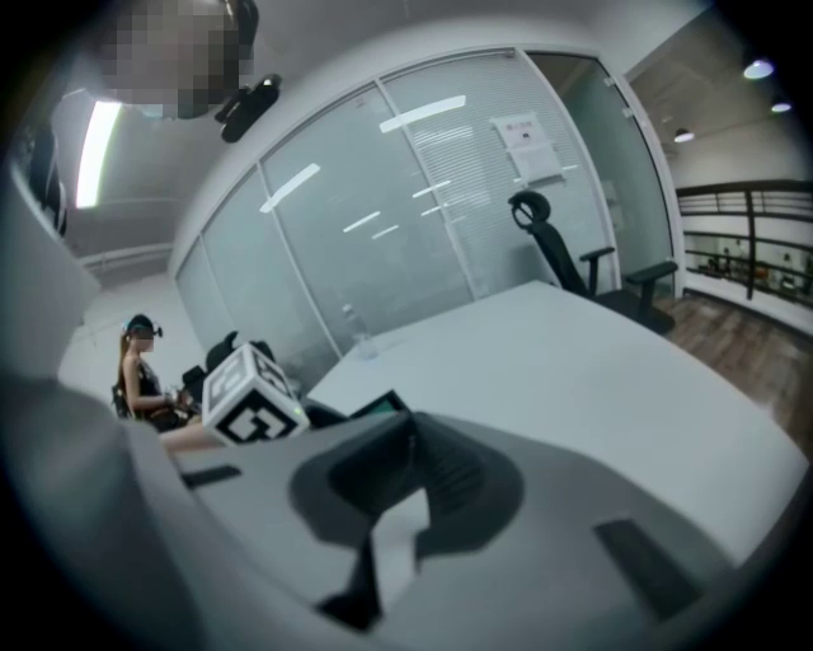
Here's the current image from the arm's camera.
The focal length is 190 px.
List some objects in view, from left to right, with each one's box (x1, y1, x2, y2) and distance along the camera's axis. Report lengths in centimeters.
1. clear plastic bottle: [343, 304, 377, 360]; 73.1 cm
2. black tablet: [351, 390, 409, 420]; 28.2 cm

